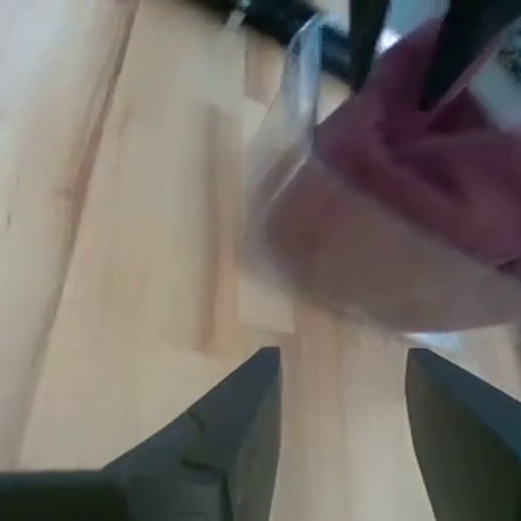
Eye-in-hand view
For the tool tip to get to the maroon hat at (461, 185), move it 7 centimetres right, 1 centimetre up and 17 centimetres forward.
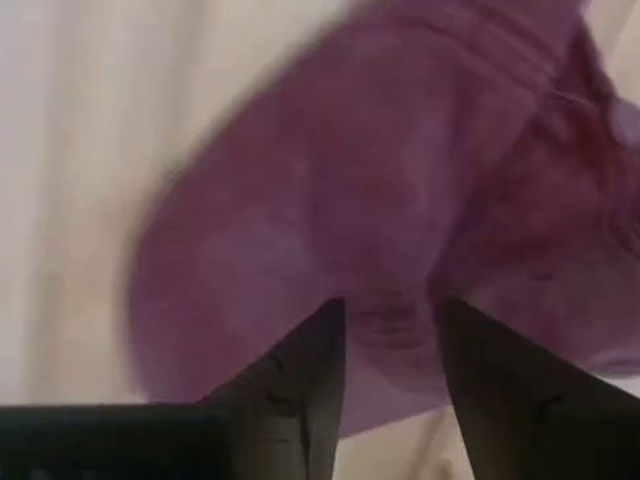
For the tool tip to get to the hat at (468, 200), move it 3 centimetres right, 2 centimetres up and 5 centimetres forward.
